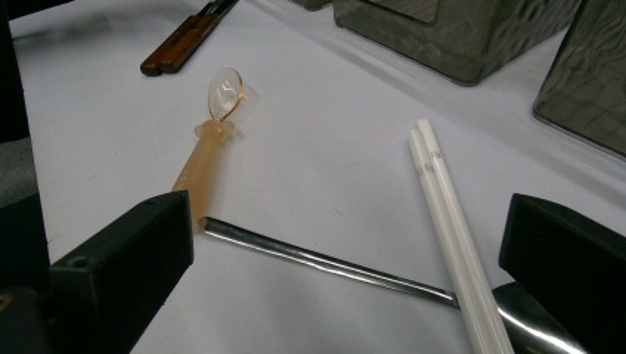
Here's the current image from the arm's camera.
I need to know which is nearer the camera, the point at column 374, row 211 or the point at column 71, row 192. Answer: the point at column 374, row 211
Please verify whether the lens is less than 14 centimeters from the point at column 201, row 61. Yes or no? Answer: no
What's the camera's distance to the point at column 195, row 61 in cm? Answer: about 28.8 centimeters
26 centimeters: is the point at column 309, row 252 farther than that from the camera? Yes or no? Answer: no
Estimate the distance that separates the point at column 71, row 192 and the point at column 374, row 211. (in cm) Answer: about 18.6 centimeters
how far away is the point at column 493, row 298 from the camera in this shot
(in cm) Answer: about 12.1 centimeters
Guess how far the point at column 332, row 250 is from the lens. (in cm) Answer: about 15.0 centimeters
